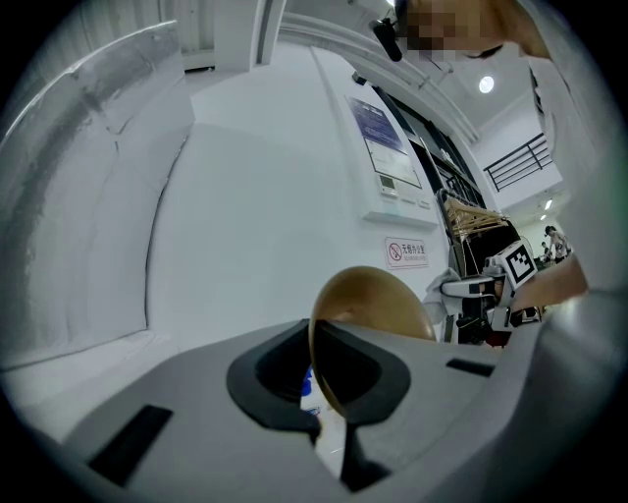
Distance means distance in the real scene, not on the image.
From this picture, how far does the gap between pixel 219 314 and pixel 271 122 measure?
2.249ft

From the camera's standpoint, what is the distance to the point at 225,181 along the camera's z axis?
1.183ft

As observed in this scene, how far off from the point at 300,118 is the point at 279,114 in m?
0.097

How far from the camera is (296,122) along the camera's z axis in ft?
1.702

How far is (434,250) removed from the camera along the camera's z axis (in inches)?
22.88

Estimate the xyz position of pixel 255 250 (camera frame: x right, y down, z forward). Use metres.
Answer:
(-0.139, 0.003, 0.345)

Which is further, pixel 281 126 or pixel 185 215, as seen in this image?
pixel 281 126

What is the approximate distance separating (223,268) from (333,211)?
0.343m

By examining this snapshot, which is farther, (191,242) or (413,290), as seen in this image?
(413,290)

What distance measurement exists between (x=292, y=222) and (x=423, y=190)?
0.671 metres

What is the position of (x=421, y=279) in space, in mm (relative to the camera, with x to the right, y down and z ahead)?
(428, 121, 502)

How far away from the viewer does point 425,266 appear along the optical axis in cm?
52.9

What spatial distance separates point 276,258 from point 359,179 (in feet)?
1.303

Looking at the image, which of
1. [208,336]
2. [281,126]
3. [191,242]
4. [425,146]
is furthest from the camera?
[425,146]

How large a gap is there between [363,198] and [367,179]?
8.1 centimetres

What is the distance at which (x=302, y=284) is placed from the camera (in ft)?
1.180

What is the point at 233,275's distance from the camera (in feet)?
1.026

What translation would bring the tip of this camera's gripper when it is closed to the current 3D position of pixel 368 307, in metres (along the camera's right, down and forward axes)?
(0.047, 0.005, 0.026)

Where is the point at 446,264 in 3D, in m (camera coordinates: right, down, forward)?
(0.644, 0.076, 0.566)

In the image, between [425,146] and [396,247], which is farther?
[425,146]

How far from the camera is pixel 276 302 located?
32.8 cm

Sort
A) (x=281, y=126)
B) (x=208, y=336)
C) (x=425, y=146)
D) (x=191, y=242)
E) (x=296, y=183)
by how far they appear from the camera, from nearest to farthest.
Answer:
(x=208, y=336) < (x=191, y=242) < (x=296, y=183) < (x=281, y=126) < (x=425, y=146)

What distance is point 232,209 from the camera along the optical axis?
1.146 ft

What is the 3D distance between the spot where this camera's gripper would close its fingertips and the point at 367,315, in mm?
55

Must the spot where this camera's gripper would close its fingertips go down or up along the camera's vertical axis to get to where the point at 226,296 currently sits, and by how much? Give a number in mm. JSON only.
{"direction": "down", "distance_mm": 53}

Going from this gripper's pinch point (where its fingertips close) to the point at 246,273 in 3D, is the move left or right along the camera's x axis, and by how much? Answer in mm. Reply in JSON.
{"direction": "left", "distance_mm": 161}

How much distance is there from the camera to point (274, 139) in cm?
45.4
